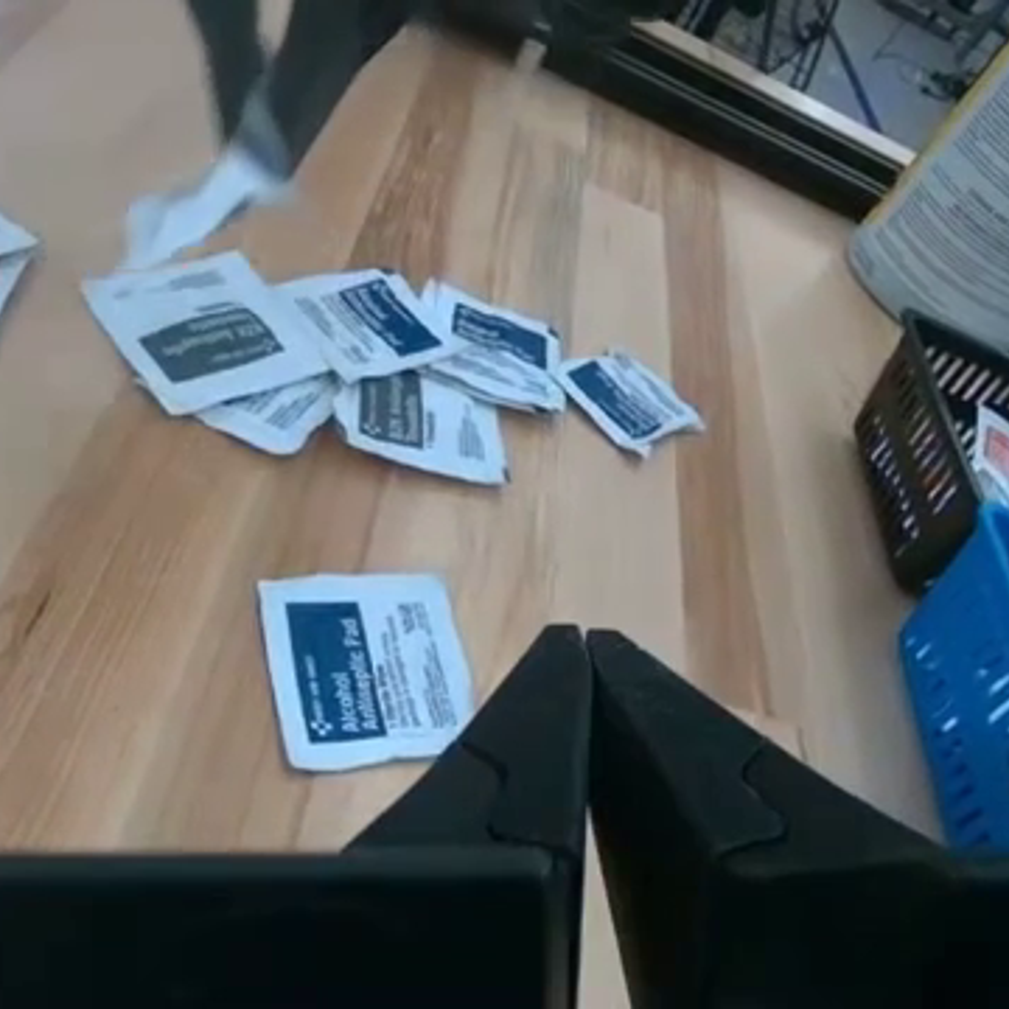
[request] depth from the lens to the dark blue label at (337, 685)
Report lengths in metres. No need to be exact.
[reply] 0.22 m
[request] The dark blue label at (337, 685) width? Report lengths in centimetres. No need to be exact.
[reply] 2 cm
